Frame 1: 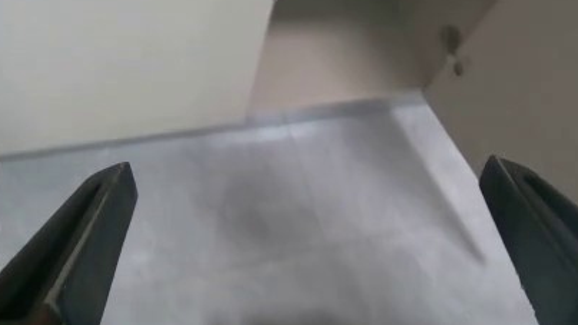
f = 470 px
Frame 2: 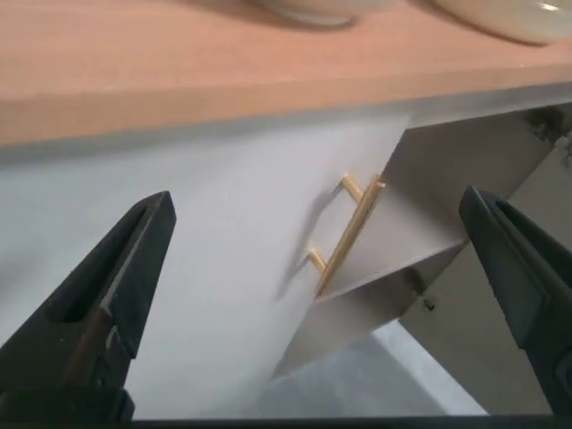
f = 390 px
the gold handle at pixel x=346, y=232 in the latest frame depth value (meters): 0.308
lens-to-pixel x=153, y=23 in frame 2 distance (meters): 0.150
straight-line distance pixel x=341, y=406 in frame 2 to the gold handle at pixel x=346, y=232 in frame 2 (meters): 0.698
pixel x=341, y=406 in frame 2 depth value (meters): 0.861
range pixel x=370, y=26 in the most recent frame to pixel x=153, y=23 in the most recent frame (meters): 0.129
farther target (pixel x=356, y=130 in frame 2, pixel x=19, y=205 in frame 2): pixel x=356, y=130 in frame 2
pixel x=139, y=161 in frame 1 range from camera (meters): 0.871
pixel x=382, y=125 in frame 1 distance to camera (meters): 1.058
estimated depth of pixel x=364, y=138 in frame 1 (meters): 1.032
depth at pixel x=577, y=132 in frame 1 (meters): 0.687
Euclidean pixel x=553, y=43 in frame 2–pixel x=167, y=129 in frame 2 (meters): 0.325
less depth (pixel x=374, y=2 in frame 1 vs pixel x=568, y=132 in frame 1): pixel x=568, y=132 in frame 1
